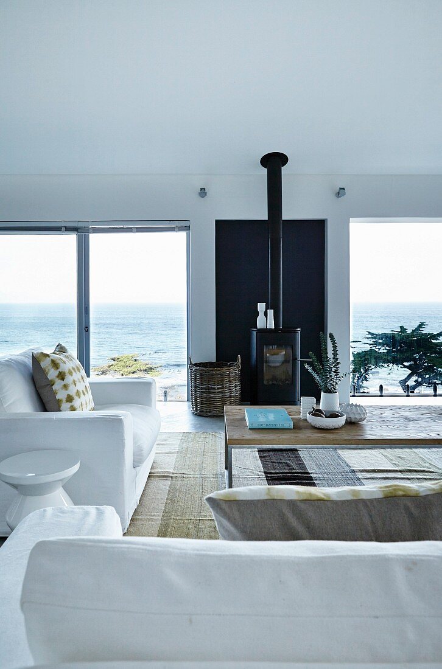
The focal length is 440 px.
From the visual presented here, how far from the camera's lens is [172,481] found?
2.76 meters

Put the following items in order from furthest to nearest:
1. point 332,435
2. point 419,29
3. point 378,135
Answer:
point 378,135 → point 419,29 → point 332,435

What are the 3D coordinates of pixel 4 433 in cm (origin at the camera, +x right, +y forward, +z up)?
(-99, 202, -45)

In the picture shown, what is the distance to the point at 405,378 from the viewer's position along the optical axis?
18.0ft

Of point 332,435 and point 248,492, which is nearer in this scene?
point 248,492

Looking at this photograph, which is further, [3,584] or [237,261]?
[237,261]

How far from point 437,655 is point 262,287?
477 centimetres

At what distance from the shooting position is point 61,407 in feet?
7.48

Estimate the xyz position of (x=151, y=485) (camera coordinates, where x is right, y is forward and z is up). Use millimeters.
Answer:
(-423, 2693, -919)

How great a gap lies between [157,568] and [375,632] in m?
0.26

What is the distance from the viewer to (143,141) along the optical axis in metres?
4.36

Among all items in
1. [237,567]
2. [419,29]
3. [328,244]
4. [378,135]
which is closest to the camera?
[237,567]

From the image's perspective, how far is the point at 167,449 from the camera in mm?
3406

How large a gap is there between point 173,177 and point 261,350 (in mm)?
2223

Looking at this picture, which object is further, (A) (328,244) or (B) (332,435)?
(A) (328,244)

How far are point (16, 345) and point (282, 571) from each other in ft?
17.9

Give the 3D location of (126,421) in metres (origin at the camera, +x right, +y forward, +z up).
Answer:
(-0.44, 2.08, -0.41)

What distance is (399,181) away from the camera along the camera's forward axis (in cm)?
507

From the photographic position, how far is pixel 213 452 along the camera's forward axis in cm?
332

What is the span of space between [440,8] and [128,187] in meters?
3.31

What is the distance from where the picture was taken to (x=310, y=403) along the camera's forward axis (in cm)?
253

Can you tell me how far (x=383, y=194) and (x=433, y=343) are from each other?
6.24ft

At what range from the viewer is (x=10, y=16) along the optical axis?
2861mm
